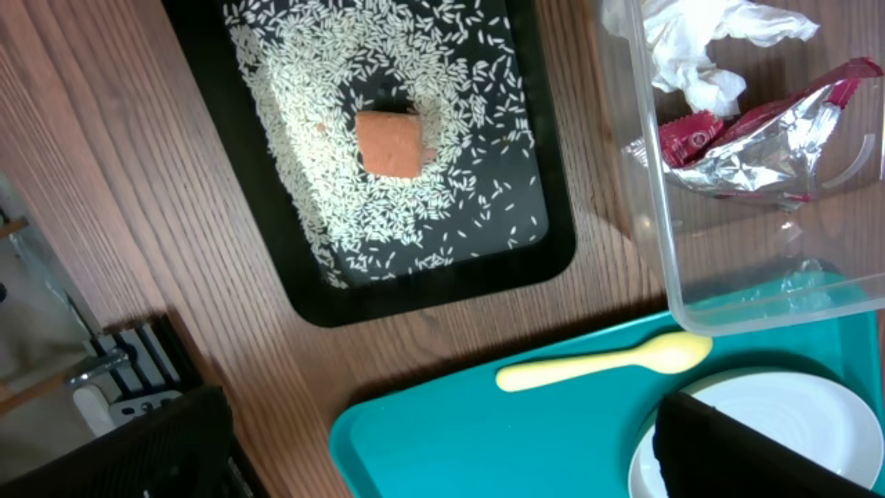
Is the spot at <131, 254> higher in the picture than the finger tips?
yes

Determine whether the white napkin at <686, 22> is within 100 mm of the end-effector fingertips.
no

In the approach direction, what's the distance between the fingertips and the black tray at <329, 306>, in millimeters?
195

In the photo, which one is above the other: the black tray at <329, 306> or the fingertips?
the black tray at <329, 306>

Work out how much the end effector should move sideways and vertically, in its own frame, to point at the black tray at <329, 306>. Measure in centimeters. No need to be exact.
left by 8, down by 10

